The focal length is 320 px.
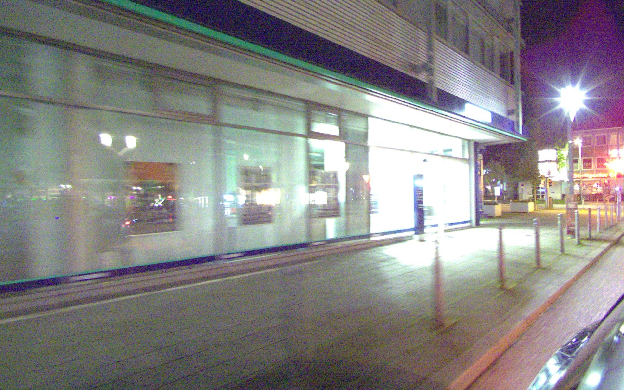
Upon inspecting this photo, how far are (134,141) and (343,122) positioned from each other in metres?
4.68

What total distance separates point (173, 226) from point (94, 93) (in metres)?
2.39

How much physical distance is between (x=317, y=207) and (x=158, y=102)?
4.46 metres

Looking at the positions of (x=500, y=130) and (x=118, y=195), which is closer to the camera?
(x=118, y=195)

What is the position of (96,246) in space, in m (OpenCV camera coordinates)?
(-3.34, 0.84, 5.10)

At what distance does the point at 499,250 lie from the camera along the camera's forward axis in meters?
7.67

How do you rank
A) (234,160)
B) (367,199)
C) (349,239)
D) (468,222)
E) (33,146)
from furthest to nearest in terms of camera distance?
(468,222)
(367,199)
(349,239)
(234,160)
(33,146)

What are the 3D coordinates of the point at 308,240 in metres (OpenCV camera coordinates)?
(0.02, 1.05, 7.22)

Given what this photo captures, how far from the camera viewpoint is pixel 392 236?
9.30 metres

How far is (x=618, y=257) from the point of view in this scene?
23.9 feet

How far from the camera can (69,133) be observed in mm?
4394

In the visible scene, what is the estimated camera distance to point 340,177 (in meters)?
8.61

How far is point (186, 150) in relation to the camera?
19.9 feet

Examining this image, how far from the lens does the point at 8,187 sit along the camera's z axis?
4.37 metres

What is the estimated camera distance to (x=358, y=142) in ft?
27.4

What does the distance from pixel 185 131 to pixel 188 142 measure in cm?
21

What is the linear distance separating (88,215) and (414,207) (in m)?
8.07

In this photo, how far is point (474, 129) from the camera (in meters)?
11.3

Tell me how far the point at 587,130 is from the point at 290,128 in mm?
56955

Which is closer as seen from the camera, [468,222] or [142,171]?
[142,171]

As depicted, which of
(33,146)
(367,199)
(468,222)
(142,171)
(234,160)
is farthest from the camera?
(468,222)

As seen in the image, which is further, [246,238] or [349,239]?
[349,239]

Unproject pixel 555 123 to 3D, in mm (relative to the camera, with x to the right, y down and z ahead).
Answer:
(35685, -9491, 46511)
